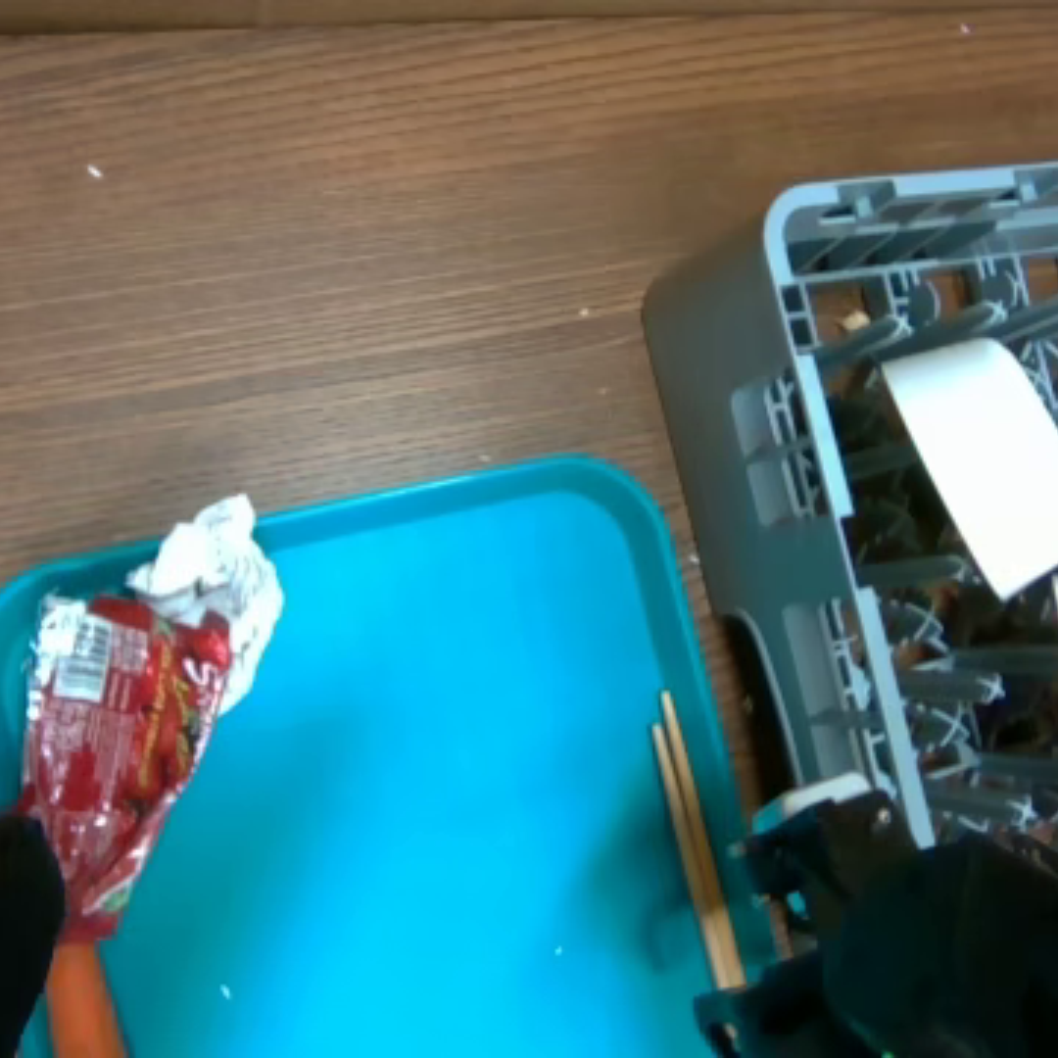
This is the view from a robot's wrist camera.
1. in this photo, which way does the red snack wrapper have to slide to end up at the teal tray at 409,897: right or left?
right
2. Is the red snack wrapper thinner than 100 mm across?
yes
3. In screen terms, is the teal tray at 409,897 up or down from the red snack wrapper?
down
